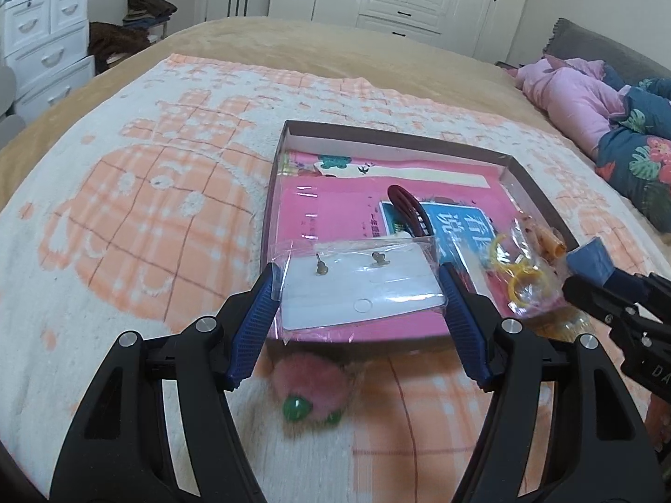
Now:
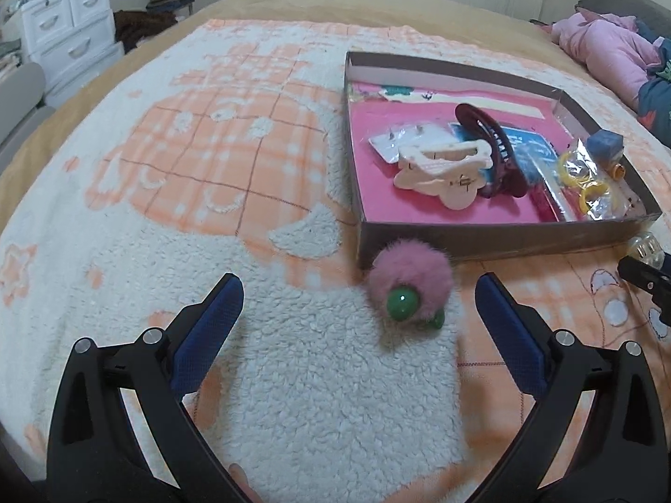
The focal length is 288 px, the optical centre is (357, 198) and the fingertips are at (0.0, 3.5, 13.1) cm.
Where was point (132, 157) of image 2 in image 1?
[79, 218]
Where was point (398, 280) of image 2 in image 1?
[292, 391]
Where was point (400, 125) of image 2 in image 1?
[329, 207]
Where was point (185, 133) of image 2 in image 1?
[127, 198]
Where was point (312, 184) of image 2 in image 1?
[234, 271]
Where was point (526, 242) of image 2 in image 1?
[437, 344]
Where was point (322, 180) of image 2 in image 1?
[244, 268]
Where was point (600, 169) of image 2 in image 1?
[536, 251]
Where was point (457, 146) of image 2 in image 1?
[375, 244]
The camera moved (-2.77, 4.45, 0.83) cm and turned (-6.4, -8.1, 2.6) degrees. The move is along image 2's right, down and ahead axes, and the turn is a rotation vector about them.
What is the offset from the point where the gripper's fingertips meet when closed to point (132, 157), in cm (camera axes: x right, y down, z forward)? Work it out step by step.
In image 1: (79, 218)
Lens distortion: too large to triangulate
Depth ≈ 19.4 cm
Right of the camera ≈ -19.8 cm
Down from the camera ≈ -3.6 cm
From the fingertips = (right, down, depth) − fingertips = (-19.8, -3.6, 19.4) − (0.0, 3.5, 13.1) = (-19.8, -7.1, 6.3) cm
Between the fingers? no
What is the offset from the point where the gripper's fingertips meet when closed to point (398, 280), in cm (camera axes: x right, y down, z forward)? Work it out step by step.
In image 1: (292, 391)
Lens distortion: too large to triangulate
Depth ≈ 11.4 cm
Right of the camera ≈ 1.7 cm
Down from the camera ≈ 3.4 cm
From the fingertips = (right, down, depth) − fingertips = (1.7, 3.4, 11.4) − (0.0, 3.5, 13.1) = (1.7, -0.1, -1.7) cm
Between the fingers? yes
